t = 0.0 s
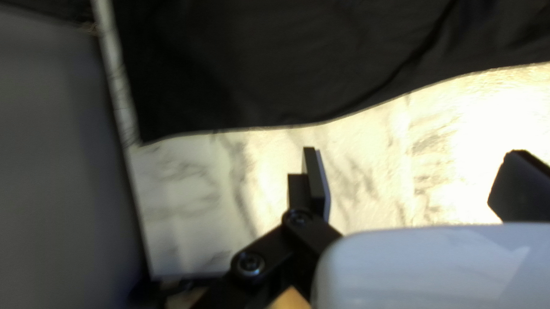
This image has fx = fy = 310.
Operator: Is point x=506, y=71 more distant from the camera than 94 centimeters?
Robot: no
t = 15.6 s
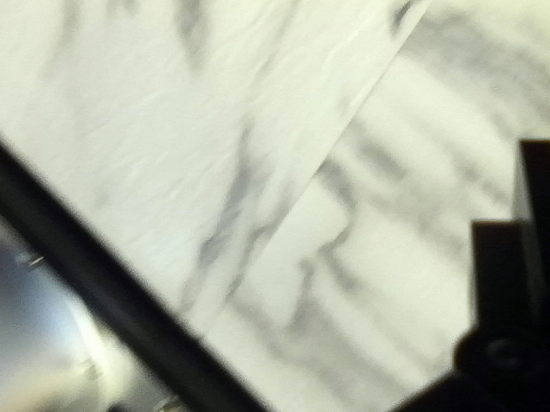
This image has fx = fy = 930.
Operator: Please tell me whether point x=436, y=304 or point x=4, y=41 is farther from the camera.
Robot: point x=4, y=41
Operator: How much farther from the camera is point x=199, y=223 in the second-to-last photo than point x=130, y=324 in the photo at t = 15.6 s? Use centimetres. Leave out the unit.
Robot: 14.7
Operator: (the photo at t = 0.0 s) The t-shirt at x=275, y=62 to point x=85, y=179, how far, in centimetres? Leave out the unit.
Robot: 34.1
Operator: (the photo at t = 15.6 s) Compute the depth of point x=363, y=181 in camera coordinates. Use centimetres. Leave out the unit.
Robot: 28.9
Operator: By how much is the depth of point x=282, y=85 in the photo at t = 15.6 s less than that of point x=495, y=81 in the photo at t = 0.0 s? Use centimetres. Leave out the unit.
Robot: 13.3
